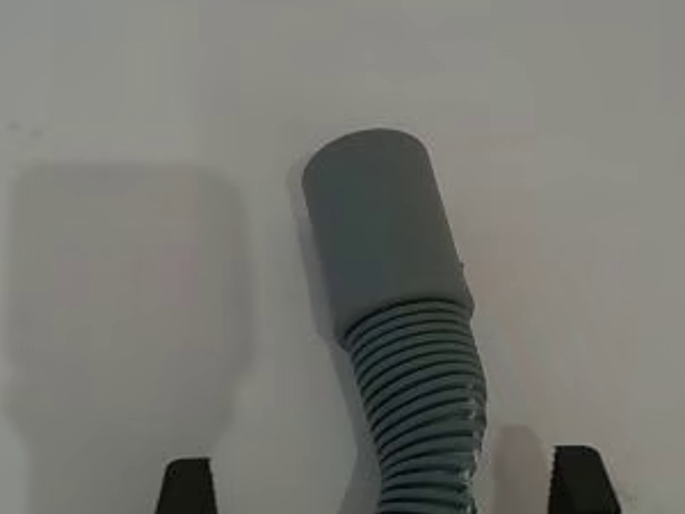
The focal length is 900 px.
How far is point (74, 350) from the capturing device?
0.647 ft

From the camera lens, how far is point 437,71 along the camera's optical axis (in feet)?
0.815

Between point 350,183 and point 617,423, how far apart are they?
0.262 feet

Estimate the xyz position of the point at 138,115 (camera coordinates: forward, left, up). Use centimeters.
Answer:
(23.3, 5.2, 3.5)

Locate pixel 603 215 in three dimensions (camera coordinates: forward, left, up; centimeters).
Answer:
(22.6, -6.5, 1.0)

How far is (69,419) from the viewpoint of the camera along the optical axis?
0.189 m

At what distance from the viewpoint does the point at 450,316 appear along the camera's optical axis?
17.6 centimetres

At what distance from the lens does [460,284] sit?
18.0 cm

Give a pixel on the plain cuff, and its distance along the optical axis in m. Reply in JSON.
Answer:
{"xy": [380, 222], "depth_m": 0.185}

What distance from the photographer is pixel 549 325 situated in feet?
0.688

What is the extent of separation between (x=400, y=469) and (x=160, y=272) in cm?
7.7

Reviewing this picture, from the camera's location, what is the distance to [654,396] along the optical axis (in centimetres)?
20.2

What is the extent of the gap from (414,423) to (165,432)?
55mm

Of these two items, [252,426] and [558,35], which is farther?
[558,35]

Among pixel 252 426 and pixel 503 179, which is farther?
pixel 503 179

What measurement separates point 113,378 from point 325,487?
0.052m

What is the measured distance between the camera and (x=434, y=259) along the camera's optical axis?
0.595 ft

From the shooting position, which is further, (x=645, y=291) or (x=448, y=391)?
(x=645, y=291)
